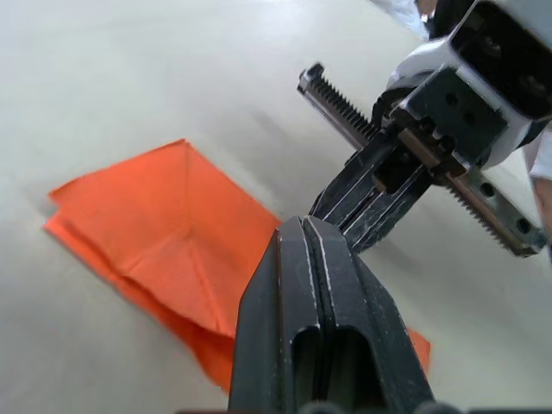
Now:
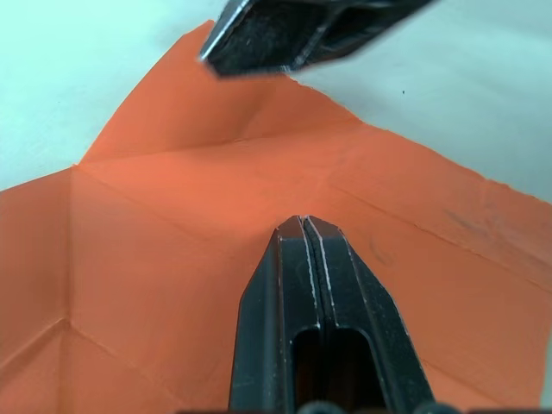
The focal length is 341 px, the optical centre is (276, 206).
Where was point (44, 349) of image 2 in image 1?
[177, 257]
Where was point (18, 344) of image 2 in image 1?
[162, 250]
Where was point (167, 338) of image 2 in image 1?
[247, 275]
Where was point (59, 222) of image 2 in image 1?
[182, 192]
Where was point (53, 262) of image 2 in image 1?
[180, 213]
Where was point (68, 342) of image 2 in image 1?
[190, 259]
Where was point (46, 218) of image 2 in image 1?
[174, 187]
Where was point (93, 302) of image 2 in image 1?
[204, 242]
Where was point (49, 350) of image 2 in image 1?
[180, 259]
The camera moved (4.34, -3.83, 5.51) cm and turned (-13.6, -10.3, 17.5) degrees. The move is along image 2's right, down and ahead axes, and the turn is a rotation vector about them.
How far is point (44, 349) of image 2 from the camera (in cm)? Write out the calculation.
In image 1: (177, 257)
Lens distortion: small
Without the rotation = (177, 257) rotated by (13.6, 10.3, -17.5) degrees = (248, 193)
Shift in x = 248 − 44 = 204 px
Pixels from centre = 248 − 276 = -28 px
Depth = (focal length × move right − pixels from centre × move ahead) ÷ shift = (341 × 4.34 − (-28) × 5.51) ÷ 204 = (1479.94 − (-154.28)) ÷ 204 = 1634.22 ÷ 204 = 8.0 cm
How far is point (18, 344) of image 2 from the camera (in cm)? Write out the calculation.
In image 1: (162, 250)
Lens distortion: small
Without the rotation = (162, 250) rotated by (13.6, 10.3, -17.5) degrees = (233, 191)
Shift in x = 233 − 18 = 215 px
Pixels from centre = 233 − 276 = -43 px
Depth = (focal length × move right − pixels from centre × move ahead) ÷ shift = (341 × 4.34 − (-43) × 5.51) ÷ 215 = (1479.94 − (-236.93)) ÷ 215 = 1716.87 ÷ 215 = 8.0 cm
